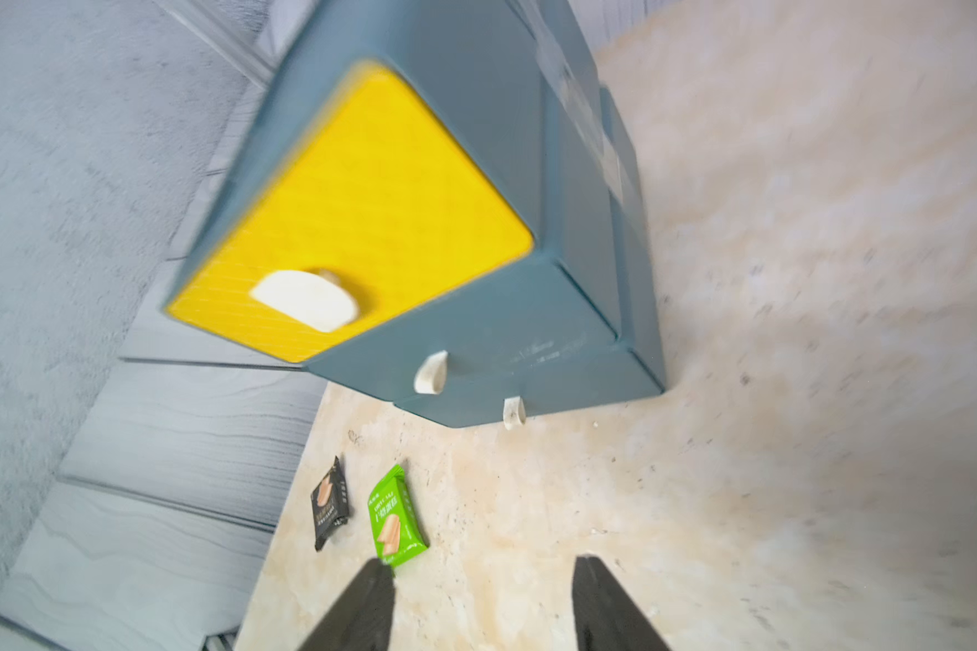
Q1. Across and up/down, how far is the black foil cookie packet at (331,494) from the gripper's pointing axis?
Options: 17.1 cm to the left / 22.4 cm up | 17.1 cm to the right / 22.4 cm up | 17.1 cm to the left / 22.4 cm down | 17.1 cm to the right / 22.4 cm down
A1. 17.1 cm to the left / 22.4 cm down

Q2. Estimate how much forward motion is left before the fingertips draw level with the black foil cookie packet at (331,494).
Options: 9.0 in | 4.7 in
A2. 9.0 in

